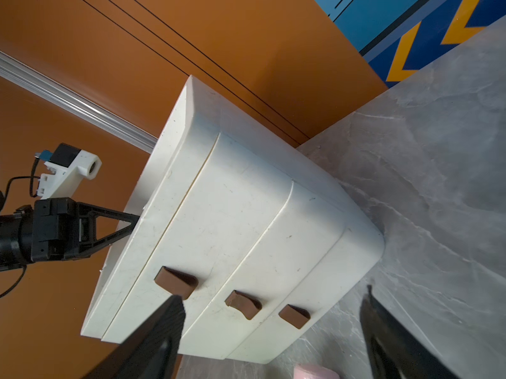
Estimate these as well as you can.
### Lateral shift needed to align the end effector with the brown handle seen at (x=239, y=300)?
Left: 3.5 cm

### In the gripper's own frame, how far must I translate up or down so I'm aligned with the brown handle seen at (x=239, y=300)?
Down: 11.8 cm

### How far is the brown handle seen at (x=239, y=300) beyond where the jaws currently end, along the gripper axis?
9.1 cm

